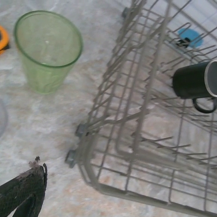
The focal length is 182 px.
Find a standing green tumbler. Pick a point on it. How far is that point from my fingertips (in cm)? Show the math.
Where the fingertips would meet: at (133, 174), depth ≈ 9.6 cm
Standing green tumbler: at (48, 48), depth ≈ 28.5 cm
Forward = object depth - fingertip depth = 28.5 - 9.6 = 18.9 cm
Right of the fingertips ≈ -13.1 cm
Down from the fingertips ≈ -13.3 cm
Total distance = √(forward² + right² + down²) = √(18.9² + (-13.1)² + (-13.3)²) = 26.6 cm
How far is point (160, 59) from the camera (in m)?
0.52
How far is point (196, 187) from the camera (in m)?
0.47
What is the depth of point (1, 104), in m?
0.31
